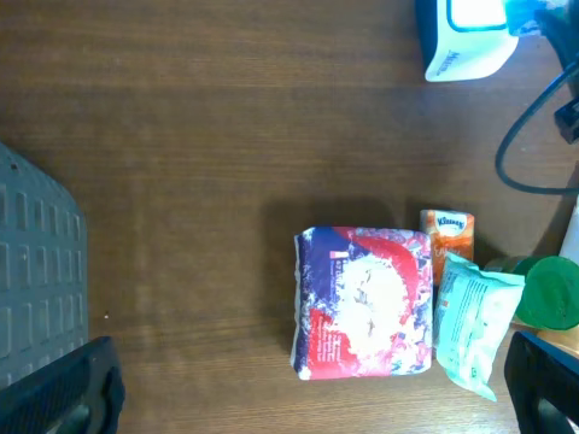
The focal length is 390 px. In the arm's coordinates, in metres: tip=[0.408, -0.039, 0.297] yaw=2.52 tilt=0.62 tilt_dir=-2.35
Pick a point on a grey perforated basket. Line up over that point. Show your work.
Grey perforated basket: pixel (7, 235)
Spot straight below the gripper: (280, 297)
Error right in the image ≈ -0.176 m
Error up in the image ≈ 0.043 m
Image right, in the arm's axes = (cos(yaw), sin(yaw)) = (cos(2.52), sin(2.52)) = (-0.813, 0.582)
Image up, in the arm's axes = (-sin(yaw), cos(yaw)) = (-0.582, -0.813)
Move = error right * image right + error up * image up = -0.176 * (-0.813, 0.582) + 0.043 * (-0.582, -0.813) = (0.118, -0.137) m
New position = tip + move = (0.408, -0.039) + (0.118, -0.137) = (0.526, -0.176) m
Distance to move = sqrt(0.118^2 + (-0.137)^2) = 0.181 m
Lined up already (within 0.02 m)? 0.181 >= 0.02, so no
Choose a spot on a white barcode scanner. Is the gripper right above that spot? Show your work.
White barcode scanner: pixel (468, 42)
Spot straight below the gripper: (280, 297)
Error right in the image ≈ 0.181 m
Error up in the image ≈ 0.254 m
Image right, in the arm's axes = (cos(yaw), sin(yaw)) = (cos(2.52), sin(2.52)) = (-0.813, 0.582)
Image up, in the arm's axes = (-sin(yaw), cos(yaw)) = (-0.582, -0.813)
Move = error right * image right + error up * image up = 0.181 * (-0.813, 0.582) + 0.254 * (-0.582, -0.813) = (-0.295, -0.101) m
New position = tip + move = (0.408, -0.039) + (-0.295, -0.101) = (0.113, -0.140) m
Distance to move = sqrt((-0.295)^2 + (-0.101)^2) = 0.312 m
Lined up (within 0.02 m)? 0.312 >= 0.02, so no
